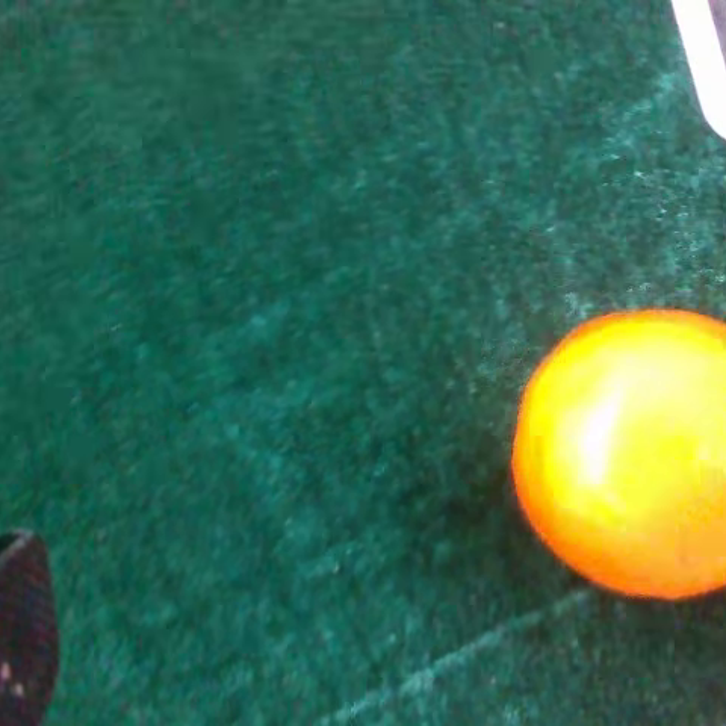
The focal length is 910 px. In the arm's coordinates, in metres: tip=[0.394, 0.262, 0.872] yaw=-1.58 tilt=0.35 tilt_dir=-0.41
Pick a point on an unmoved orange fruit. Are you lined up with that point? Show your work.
Unmoved orange fruit: pixel (660, 451)
Going straight down, the gripper lands at: (333, 428)
Gap right in the image: about 0.074 m
Gap up in the image: about 0.001 m
Image right, in the arm's axes = (cos(yaw), sin(yaw)) = (cos(-1.58), sin(-1.58)) = (-0.009, -1.000)
Image up, in the arm's axes = (-sin(yaw), cos(yaw)) = (1.000, -0.009)
Move = gap right * image right + gap up * image up = 0.074 * (-0.009, -1.000) + 0.001 * (1.000, -0.009) = (0.000, -0.074) m
Goal = tip + move = (0.394, 0.262) + (0.000, -0.074) = (0.394, 0.188) m
Distance to move = sqrt(0.000^2 + (-0.074)^2) = 0.074 m
Lined up (within 0.02 m)? 0.074 >= 0.02, so no
